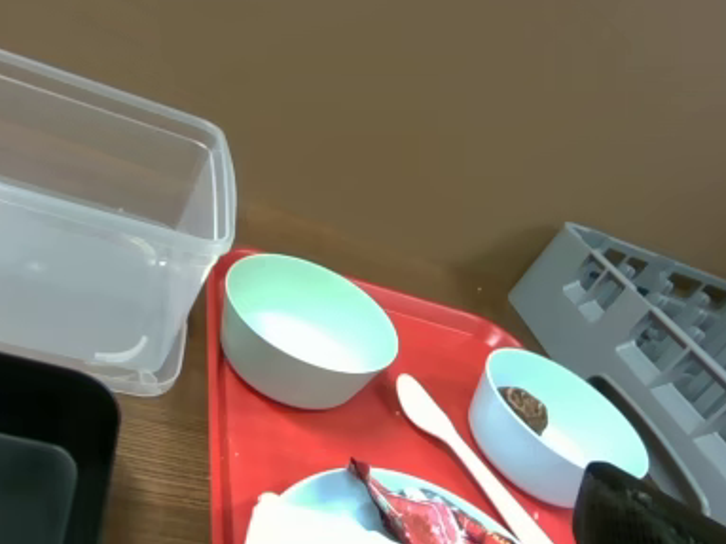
From the lens, point (539, 272) is about 67.6 cm away.
In this image, the depth of point (431, 126) is roughly 61.3 cm.
Of point (273, 220) and point (520, 387), the lower depth value goes to point (520, 387).
The actual distance between point (273, 220) and point (431, 126) is close to 17.8 cm.
Of the two, point (52, 361) and point (634, 374), the farther is point (634, 374).
The photo places point (126, 80) at a depth of 53.1 cm.
